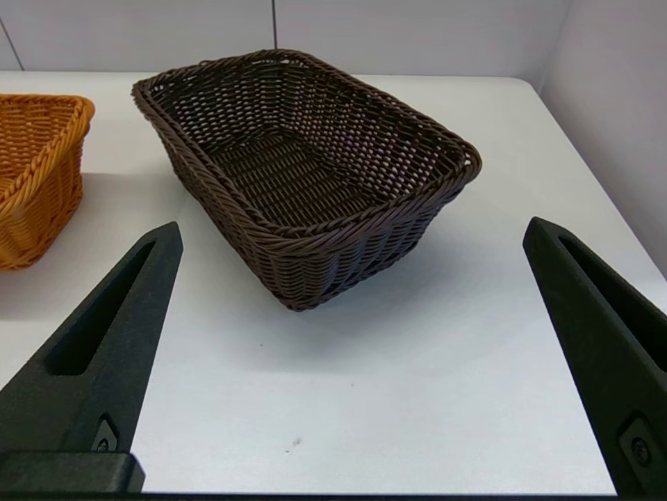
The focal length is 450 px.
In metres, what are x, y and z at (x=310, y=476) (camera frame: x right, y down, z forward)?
(-0.013, 0.127, 0.251)

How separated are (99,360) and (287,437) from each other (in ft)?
0.70

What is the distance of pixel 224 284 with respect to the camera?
13.92 inches

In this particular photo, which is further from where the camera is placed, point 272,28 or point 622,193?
point 272,28

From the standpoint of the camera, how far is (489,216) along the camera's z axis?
42.3 cm

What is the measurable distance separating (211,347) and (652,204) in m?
0.42

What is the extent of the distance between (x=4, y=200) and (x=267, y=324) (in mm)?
210

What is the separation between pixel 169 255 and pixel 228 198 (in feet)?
0.60

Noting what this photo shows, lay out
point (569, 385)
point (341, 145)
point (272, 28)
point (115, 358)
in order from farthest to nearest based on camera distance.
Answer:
point (272, 28), point (341, 145), point (569, 385), point (115, 358)

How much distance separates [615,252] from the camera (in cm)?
39.4

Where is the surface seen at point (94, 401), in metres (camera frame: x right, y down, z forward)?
(-0.040, 0.025, 0.072)

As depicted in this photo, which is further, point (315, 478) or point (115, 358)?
point (315, 478)

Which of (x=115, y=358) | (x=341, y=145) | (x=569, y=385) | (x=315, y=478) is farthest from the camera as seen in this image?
(x=341, y=145)

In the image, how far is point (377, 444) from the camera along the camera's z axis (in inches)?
10.46

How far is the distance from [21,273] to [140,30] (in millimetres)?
404

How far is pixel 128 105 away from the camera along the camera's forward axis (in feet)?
1.88

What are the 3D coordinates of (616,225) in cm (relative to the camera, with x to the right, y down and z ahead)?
(25.6, -2.2, 41.9)

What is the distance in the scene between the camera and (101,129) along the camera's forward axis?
20.71 inches

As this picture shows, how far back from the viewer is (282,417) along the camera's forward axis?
27.5cm

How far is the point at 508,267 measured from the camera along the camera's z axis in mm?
376

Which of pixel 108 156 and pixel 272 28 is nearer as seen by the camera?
pixel 108 156

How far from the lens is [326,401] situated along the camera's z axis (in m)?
0.28

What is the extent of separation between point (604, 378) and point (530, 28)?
642 mm
